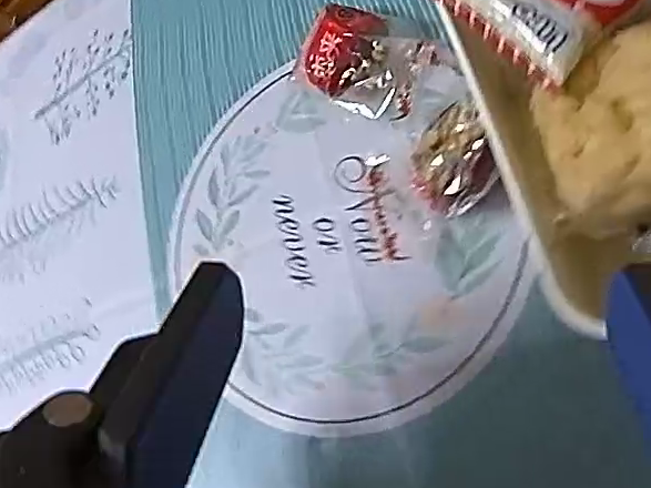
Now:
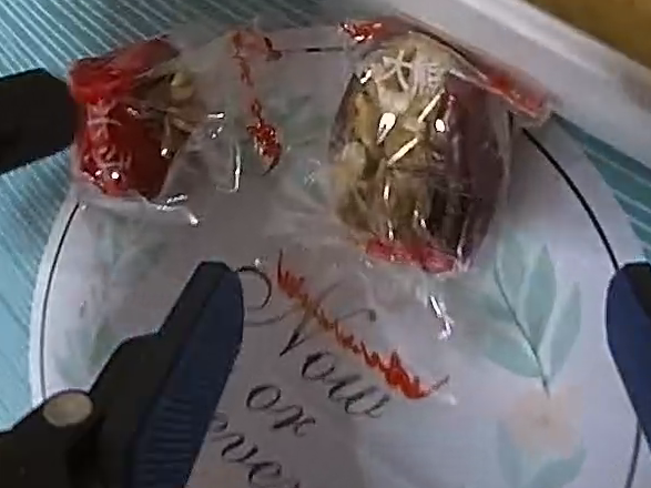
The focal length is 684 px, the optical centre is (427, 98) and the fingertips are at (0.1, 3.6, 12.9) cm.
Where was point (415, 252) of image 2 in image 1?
[432, 196]
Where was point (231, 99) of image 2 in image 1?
[399, 72]
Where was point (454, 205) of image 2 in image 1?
[458, 187]
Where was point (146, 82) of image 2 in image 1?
[363, 39]
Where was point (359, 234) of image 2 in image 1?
[415, 173]
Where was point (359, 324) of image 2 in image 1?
[392, 217]
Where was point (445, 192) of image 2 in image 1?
[458, 178]
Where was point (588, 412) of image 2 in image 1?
[464, 324]
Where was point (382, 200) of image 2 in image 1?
[431, 163]
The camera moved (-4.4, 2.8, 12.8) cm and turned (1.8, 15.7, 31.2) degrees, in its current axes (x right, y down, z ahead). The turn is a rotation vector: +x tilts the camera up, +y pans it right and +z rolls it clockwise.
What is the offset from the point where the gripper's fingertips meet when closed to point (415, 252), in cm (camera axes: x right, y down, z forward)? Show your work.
Match in image 1: (432, 196)
Lens distortion: small
Without the rotation = (432, 196) rotated by (-1.8, -15.7, -31.2) degrees = (308, 253)
Shift in x = 308 − 415 = -107 px
Pixels from centre = 308 − 427 = -119 px
Depth = (focal length × move right − pixels from centre × move ahead) ÷ shift = (684 × (-4.4) − (-119) × 12.8) ÷ (-107) = (-3009.6 − (-1523.2)) ÷ (-107) = -1486.4 ÷ (-107) = 13.9 cm
Right of the camera = (x − centre x) × depth ÷ focal length = (415 − 427) × 13.9 ÷ 684 = -0.2 cm
Down from the camera = (y − centre y) × depth ÷ focal length = (252 − 98) × 13.9 ÷ 684 = 3.1 cm
Offset = (right, down, depth) − fingertips = (-0.2, 3.1, 13.9) − (0.1, 3.6, 12.9) = (-0.3, -0.5, 1.0) cm
Between the fingers? maybe
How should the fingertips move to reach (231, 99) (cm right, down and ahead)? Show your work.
Match in image 1: (399, 72)
Lens distortion: small
Without the rotation = (399, 72) rotated by (-1.8, -15.7, -31.2) degrees = (210, 163)
Shift in y = 163 − 99 = 64 px
Pixels from centre = 163 − 98 = 65 px
Depth = (focal length × move down − pixels from centre × move ahead) ÷ shift = (684 × 2.8 − 65 × 12.8) ÷ 64 = (1915.2 − 832) ÷ 64 = 1083.2 ÷ 64 = 16.9 cm
Right of the camera = (x − centre x) × depth ÷ focal length = (231 − 427) × 16.9 ÷ 684 = -4.8 cm
Down from the camera = (y − centre y) × depth ÷ focal length = (99 − 98) × 16.9 ÷ 684 = 0.0 cm
Offset = (right, down, depth) − fingertips = (-4.8, 0.0, 16.9) − (0.1, 3.6, 12.9) = (-4.9, -3.6, 4.0) cm
Between the fingers? no
